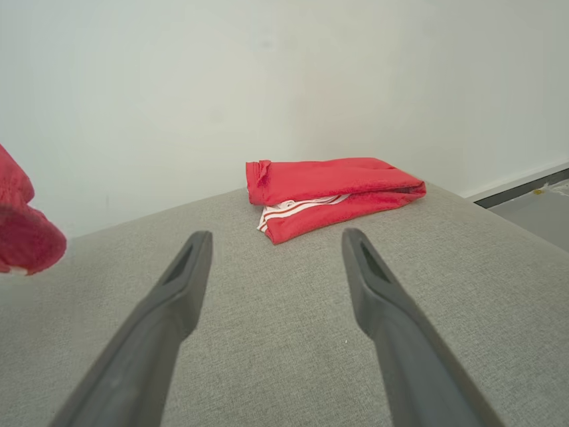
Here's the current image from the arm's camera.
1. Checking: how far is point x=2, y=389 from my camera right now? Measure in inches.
9.2 in
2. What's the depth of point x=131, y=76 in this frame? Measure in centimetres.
56.4 cm
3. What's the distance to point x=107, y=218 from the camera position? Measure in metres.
0.638 m
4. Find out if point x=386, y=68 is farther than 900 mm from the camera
no
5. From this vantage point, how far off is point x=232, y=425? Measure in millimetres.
194 mm
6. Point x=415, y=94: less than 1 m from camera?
yes
